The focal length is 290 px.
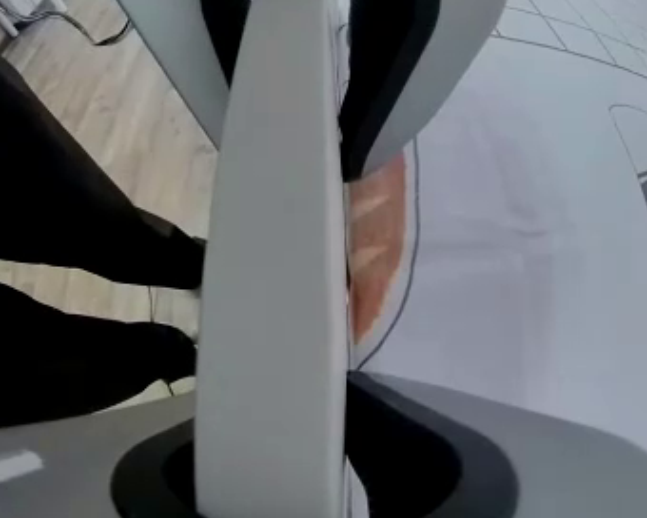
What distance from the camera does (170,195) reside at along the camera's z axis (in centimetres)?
88.5

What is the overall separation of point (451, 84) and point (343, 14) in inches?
6.06

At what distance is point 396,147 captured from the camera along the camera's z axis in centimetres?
9.8

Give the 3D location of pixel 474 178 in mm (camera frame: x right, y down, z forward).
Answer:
(76, -39, 130)

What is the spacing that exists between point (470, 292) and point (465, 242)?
0.02m

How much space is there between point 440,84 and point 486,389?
11.8cm

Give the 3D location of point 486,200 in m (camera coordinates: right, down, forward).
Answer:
(0.079, -0.027, 0.128)

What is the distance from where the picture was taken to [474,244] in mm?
123

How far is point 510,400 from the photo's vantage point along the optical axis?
0.352 ft

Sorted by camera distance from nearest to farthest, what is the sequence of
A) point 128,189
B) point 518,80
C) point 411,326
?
point 411,326 < point 518,80 < point 128,189

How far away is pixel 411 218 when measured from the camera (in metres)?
0.13

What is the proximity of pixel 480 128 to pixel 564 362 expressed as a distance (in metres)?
0.13

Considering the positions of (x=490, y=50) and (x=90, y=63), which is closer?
(x=490, y=50)

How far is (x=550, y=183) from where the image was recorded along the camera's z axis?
130mm

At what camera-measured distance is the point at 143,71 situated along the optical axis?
1000mm

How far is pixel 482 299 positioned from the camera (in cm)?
11.7

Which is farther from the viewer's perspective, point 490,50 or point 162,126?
point 162,126

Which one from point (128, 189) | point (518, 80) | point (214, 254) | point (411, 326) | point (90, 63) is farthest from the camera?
point (90, 63)

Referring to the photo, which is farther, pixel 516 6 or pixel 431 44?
pixel 516 6

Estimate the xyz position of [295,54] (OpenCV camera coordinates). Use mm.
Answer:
(-7, -51, 61)

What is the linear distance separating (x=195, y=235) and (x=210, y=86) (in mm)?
874

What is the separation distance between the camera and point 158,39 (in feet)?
0.18

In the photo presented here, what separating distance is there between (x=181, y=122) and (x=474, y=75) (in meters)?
1.09
